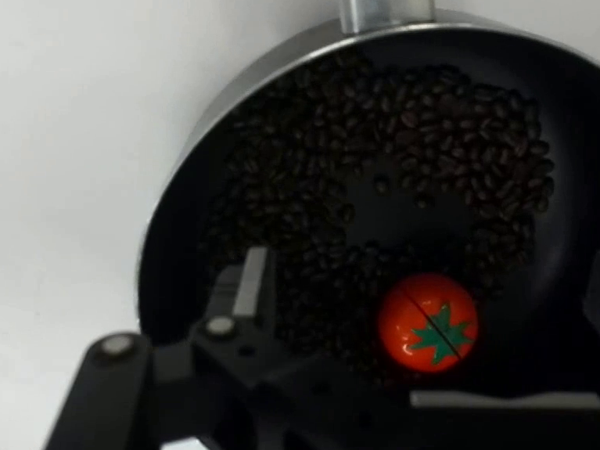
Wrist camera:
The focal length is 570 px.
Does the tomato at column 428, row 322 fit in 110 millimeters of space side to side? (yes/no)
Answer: yes
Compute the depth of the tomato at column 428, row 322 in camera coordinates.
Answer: 33.3 centimeters
